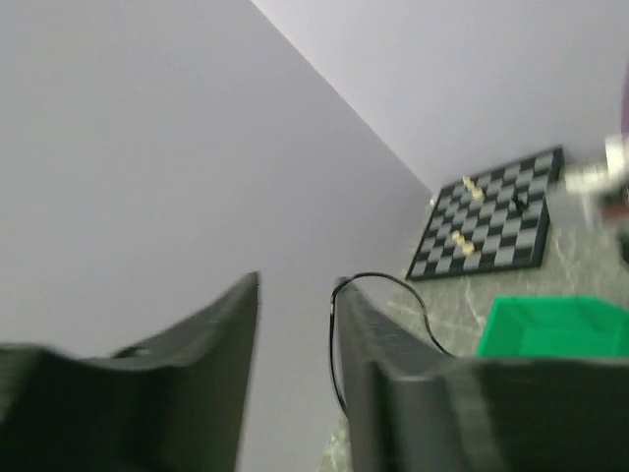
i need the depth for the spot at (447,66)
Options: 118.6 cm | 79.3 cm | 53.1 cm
79.3 cm
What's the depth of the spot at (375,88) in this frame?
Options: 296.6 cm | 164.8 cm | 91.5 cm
91.5 cm
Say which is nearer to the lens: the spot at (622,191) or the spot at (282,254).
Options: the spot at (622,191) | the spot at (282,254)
the spot at (622,191)
